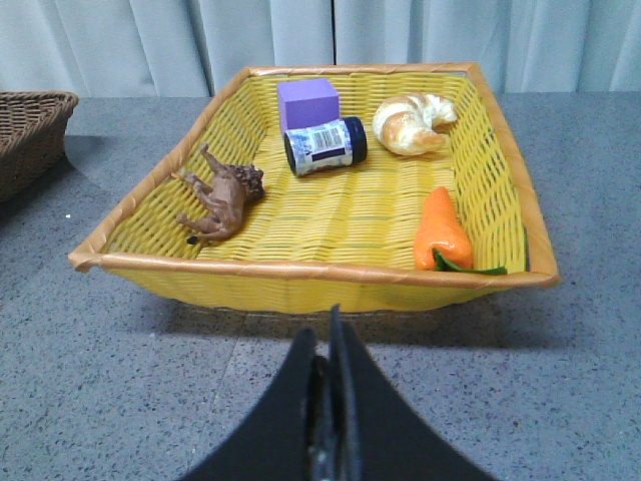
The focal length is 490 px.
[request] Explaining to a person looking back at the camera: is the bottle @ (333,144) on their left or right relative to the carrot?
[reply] right
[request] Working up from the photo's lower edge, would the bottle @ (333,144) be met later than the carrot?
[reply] yes
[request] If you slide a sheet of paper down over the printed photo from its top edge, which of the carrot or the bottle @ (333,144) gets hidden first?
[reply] the bottle
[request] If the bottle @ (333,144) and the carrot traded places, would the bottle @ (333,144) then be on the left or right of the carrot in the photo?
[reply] right
